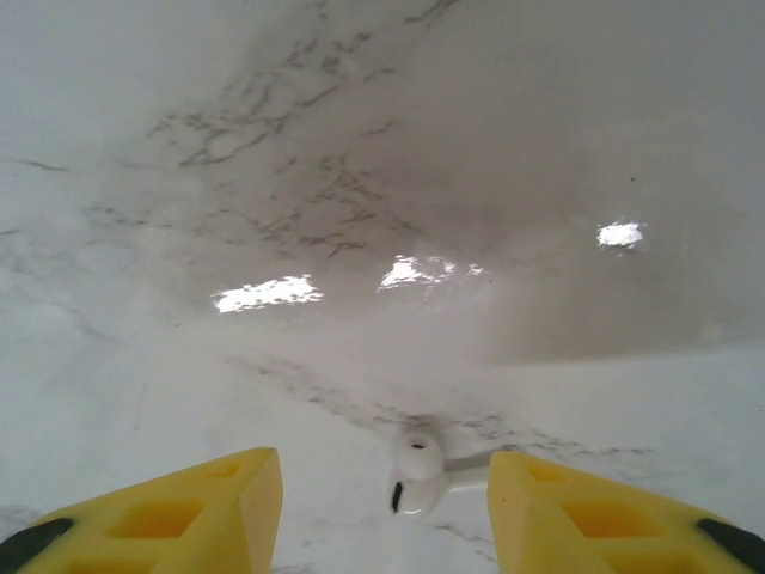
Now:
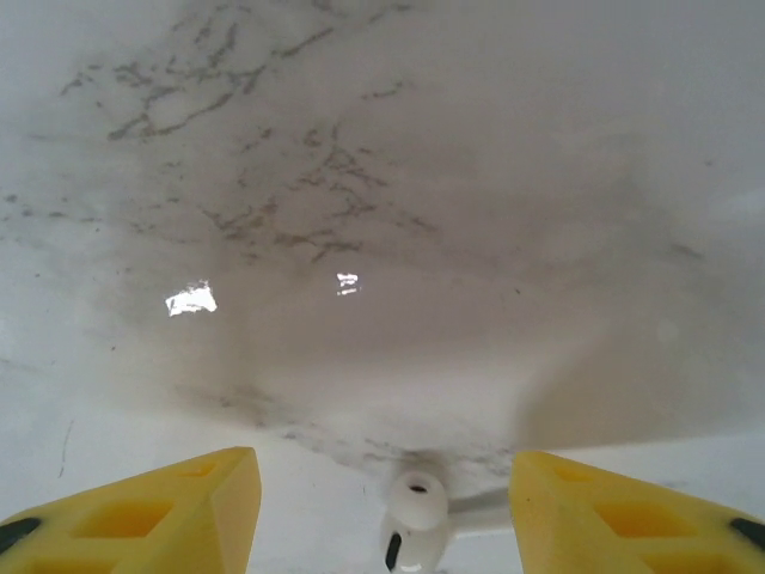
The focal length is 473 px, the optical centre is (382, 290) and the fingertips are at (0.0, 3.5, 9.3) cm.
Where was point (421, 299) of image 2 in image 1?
[414, 287]
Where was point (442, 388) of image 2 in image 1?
[436, 361]
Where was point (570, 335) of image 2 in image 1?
[536, 317]
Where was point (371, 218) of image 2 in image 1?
[371, 223]
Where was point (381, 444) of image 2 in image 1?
[388, 408]
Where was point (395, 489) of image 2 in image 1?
[400, 446]
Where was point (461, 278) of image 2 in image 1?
[445, 270]
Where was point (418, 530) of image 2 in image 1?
[418, 479]
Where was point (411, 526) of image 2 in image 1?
[412, 476]
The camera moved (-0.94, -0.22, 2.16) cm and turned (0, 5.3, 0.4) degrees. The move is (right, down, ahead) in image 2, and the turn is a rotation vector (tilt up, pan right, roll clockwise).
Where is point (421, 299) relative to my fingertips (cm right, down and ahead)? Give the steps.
Same point in image 1: (414, 287)
Lens distortion: small
Without the rotation = (414, 287) rotated by (0, -5.3, -0.4) degrees = (370, 287)
Parallax in x = 370 - 421 = -51 px
Pixels from centre = 370 - 382 = -12 px
Depth = (focal length * move right - pixels from centre * move ahead) / parallax = (473 * (-0.94) - (-12) * 2.16) / (-51) = (-444.62 - (-25.92)) / (-51) = -418.7 / (-51) = 8.2 cm
Right of the camera = (x - centre x) * depth / focal length = (421 - 382) * 8.2 / 473 = 0.7 cm
Down from the camera = (y - centre y) * depth / focal length = (299 - 290) * 8.2 / 473 = 0.2 cm
From the fingertips = (right, down, depth) - fingertips = (0.7, 0.2, 8.2) - (0.0, 3.5, 9.3) = (0.7, -3.3, -1.1) cm
Is that point where the fingertips would close? no
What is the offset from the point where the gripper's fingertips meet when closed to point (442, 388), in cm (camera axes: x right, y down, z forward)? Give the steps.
Same point in image 1: (436, 361)
Lens distortion: small
Without the rotation = (436, 361) rotated by (0, -5.3, -0.4) degrees = (393, 360)
Parallax in x = 393 - 442 = -49 px
Pixels from centre = 393 - 382 = 11 px
Depth = (focal length * move right - pixels from centre * move ahead) / parallax = (473 * (-0.94) - 11 * 2.16) / (-49) = (-444.62 - 23.76) / (-49) = -468.38 / (-49) = 9.6 cm
Right of the camera = (x - centre x) * depth / focal length = (442 - 382) * 9.6 / 473 = 1.2 cm
Down from the camera = (y - centre y) * depth / focal length = (388 - 290) * 9.6 / 473 = 2.0 cm
From the fingertips = (right, down, depth) - fingertips = (1.2, 2.0, 9.6) - (0.0, 3.5, 9.3) = (1.2, -1.5, 0.3) cm
Is that point where the fingertips would close? maybe
